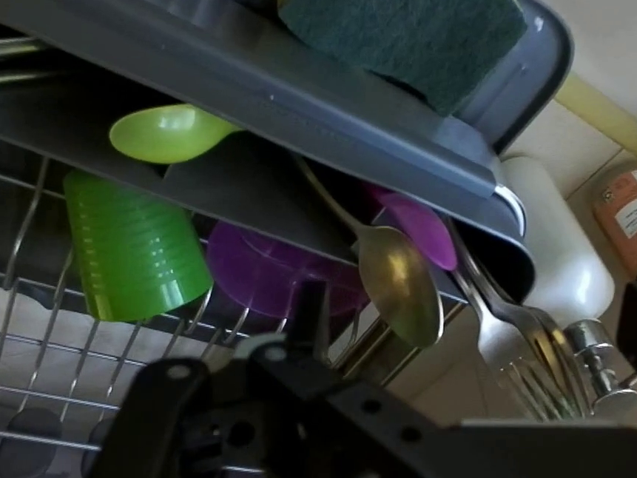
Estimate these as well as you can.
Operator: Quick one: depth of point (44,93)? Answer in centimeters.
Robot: Roughly 24.1 centimeters.
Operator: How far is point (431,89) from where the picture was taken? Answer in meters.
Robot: Roughly 0.305 meters.
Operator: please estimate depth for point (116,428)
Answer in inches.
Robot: Roughly 3.7 inches.
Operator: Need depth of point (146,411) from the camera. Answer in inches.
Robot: Roughly 3.9 inches.
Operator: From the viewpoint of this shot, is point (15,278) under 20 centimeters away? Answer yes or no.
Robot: No.
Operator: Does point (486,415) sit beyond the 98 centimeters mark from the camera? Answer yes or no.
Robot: No.
